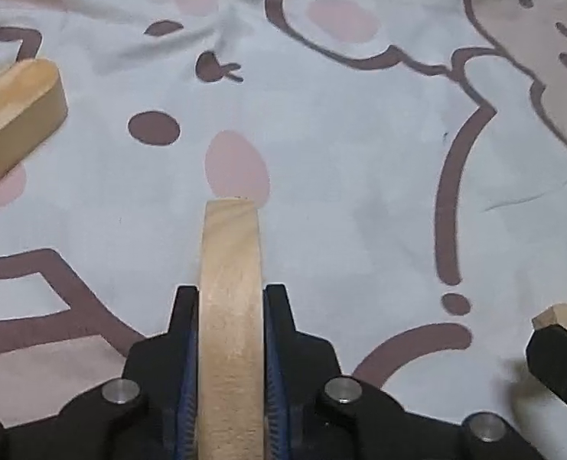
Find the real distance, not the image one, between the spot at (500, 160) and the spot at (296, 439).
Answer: 8.9 in
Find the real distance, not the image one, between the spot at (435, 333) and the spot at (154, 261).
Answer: 4.4 in
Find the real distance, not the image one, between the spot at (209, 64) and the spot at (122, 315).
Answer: 6.0 in
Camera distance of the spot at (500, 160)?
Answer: 9.8 in
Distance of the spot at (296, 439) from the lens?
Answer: 2.9 in
